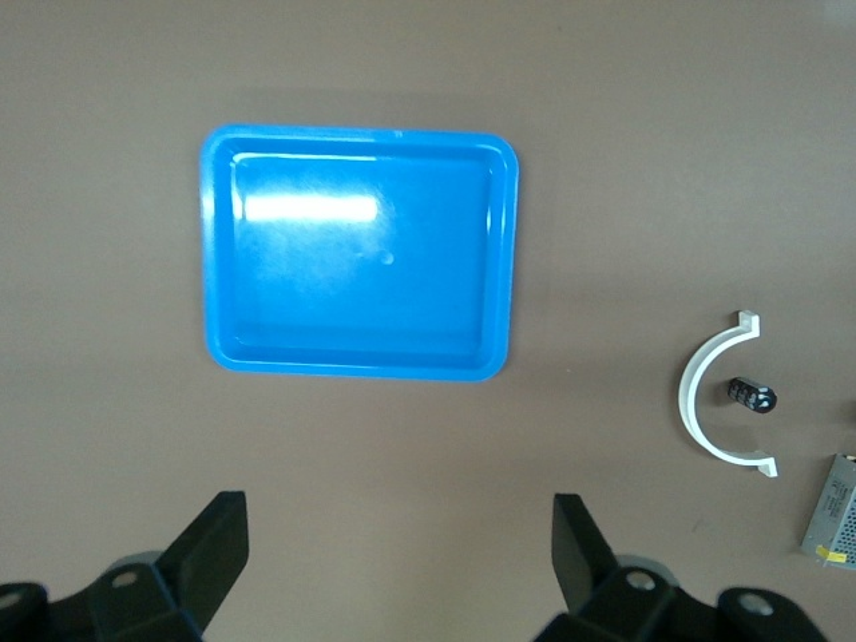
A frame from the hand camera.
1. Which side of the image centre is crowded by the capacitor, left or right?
right
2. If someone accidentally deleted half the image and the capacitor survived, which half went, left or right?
left
